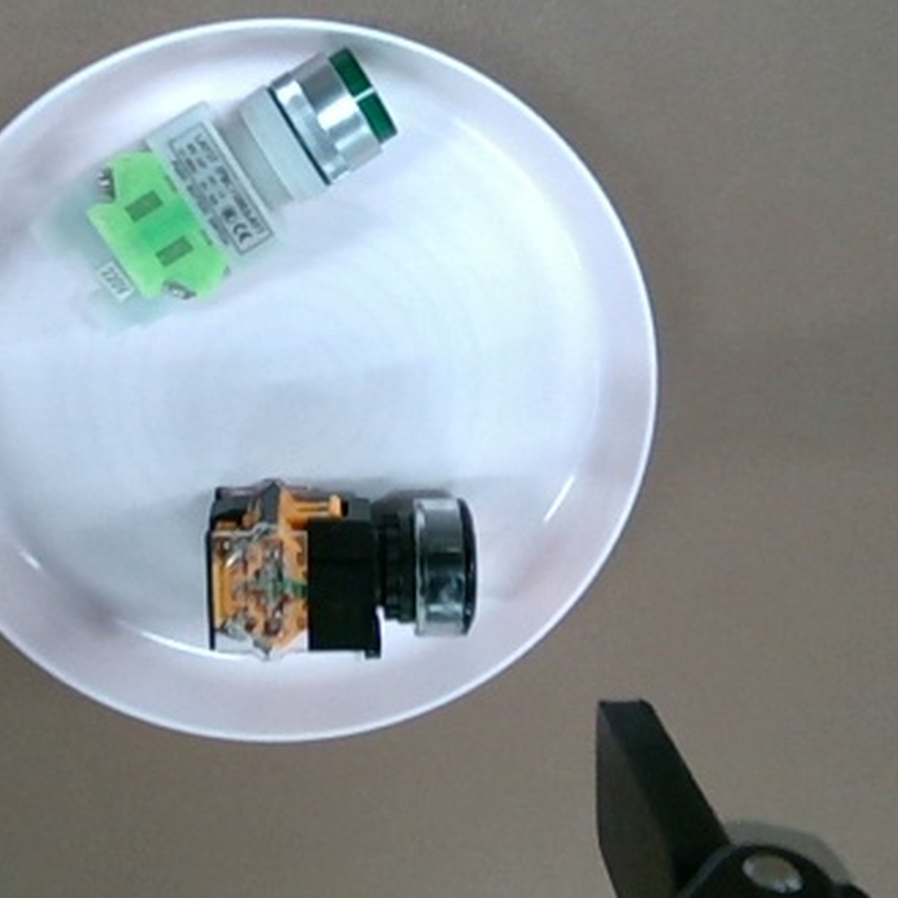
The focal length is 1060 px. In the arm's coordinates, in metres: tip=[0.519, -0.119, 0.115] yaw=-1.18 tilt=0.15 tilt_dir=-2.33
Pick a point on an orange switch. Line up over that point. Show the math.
Orange switch: pixel (341, 570)
Going straight down, the gripper lands at: (280, 452)
Gap right in the picture ≈ 0.014 m
Gap up in the picture ≈ -0.021 m
Picture right, in the arm's axes = (cos(yaw), sin(yaw)) = (cos(-1.18), sin(-1.18)) = (0.381, -0.925)
Picture up, in the arm's axes = (-sin(yaw), cos(yaw)) = (0.925, 0.381)
Move = gap right · picture right + gap up · picture up = 0.014 · (0.381, -0.925) + (-0.021) · (0.925, 0.381) = (-0.014, -0.021) m
New position = tip + move = (0.519, -0.119) + (-0.014, -0.021) = (0.505, -0.140) m
Distance to move = √((-0.014)² + (-0.021)²) = 0.025 m
Lined up before moving (within 0.02 m)? 0.025 ≥ 0.02, so no
